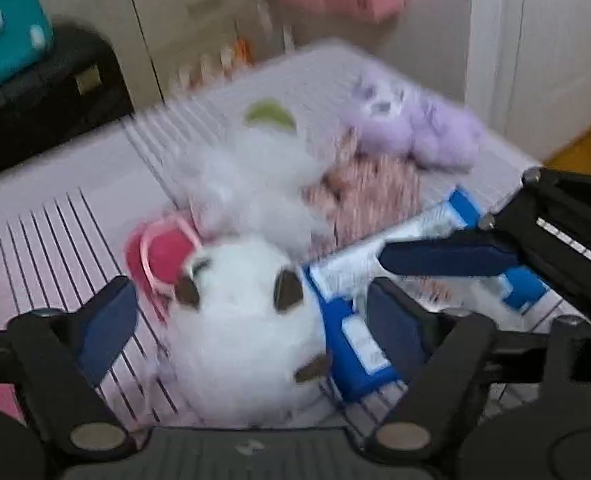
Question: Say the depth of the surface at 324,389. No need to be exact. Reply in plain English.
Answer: The range from the camera to the surface at 324,389 is 24 centimeters.

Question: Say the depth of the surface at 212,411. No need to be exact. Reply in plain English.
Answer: The range from the camera to the surface at 212,411 is 21 centimeters.

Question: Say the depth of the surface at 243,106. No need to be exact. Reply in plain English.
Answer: The range from the camera to the surface at 243,106 is 40 centimeters.

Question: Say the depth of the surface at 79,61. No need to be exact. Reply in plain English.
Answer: The range from the camera to the surface at 79,61 is 78 centimeters.

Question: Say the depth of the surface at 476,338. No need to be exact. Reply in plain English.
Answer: The range from the camera to the surface at 476,338 is 9 centimeters.

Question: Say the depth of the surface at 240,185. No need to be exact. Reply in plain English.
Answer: The range from the camera to the surface at 240,185 is 25 centimeters.

